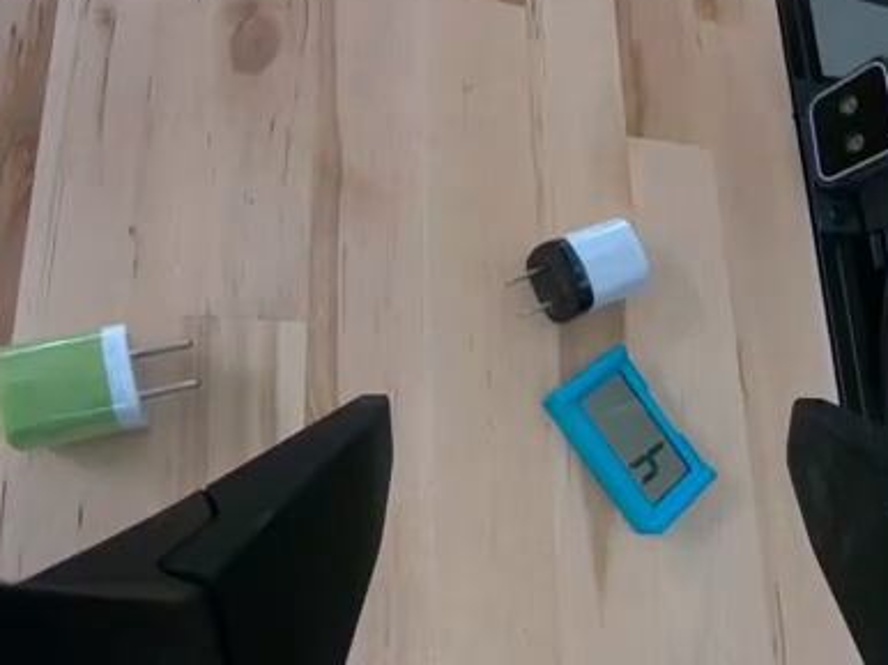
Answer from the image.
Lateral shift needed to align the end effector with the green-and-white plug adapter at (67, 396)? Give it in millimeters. left by 135 mm
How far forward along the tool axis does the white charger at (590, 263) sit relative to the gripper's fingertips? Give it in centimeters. approx. 16.1 cm
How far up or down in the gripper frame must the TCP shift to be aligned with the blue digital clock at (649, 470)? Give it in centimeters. down by 9.4 cm
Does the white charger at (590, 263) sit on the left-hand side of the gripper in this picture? no
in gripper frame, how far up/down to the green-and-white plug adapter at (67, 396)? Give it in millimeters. down by 36 mm
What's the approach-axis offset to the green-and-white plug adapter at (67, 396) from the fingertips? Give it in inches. approx. 3.4 in
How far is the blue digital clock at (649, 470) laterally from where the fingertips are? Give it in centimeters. right by 3.7 cm
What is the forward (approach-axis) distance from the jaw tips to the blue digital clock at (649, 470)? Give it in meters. approx. 0.143 m
